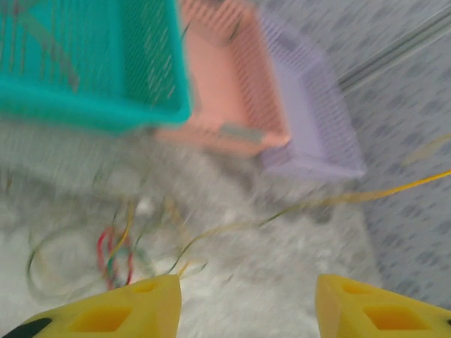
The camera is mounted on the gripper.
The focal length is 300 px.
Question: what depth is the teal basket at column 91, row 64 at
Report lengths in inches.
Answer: 14.5

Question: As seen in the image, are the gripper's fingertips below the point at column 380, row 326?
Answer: no

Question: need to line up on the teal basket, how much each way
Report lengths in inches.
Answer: left by 7.8, then up by 1.8

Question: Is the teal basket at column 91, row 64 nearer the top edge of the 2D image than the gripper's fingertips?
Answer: yes

